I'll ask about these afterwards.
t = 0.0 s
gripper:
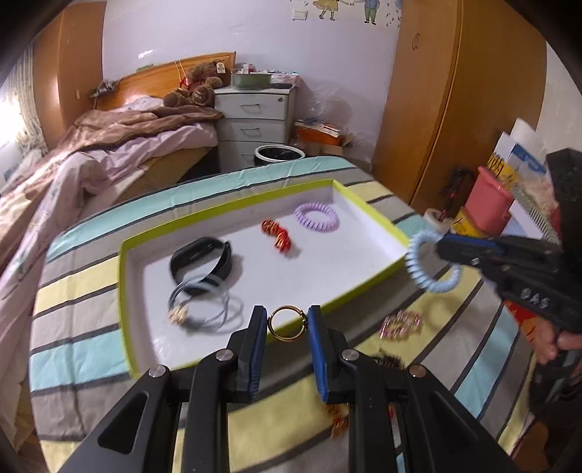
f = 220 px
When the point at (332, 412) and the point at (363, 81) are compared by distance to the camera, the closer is the point at (332, 412).
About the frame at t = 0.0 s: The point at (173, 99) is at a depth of 899 mm.
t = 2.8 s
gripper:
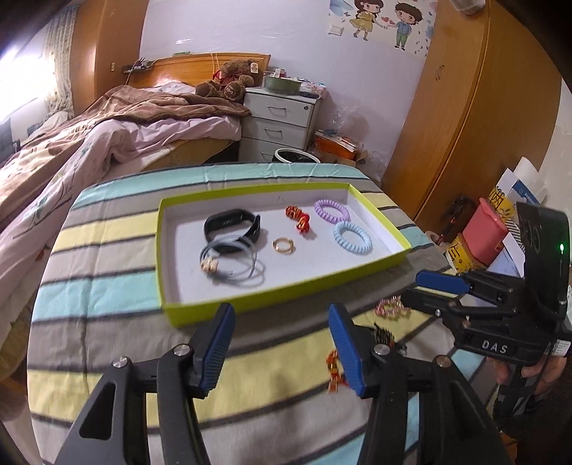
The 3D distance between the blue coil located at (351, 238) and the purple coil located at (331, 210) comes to 61 mm.
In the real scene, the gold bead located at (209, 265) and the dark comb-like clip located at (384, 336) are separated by 180 mm, point to point.
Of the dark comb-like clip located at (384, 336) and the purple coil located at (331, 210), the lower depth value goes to the dark comb-like clip.
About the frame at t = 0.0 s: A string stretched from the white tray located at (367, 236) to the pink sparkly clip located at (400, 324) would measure 119 mm.
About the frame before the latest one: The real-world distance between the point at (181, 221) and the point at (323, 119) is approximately 1451 mm.
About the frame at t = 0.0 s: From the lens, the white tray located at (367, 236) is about 265 mm away.
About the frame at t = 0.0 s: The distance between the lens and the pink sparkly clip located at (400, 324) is 186 mm.
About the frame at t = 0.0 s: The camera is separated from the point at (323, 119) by 1313 mm.
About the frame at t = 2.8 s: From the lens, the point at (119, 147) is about 494 mm away.
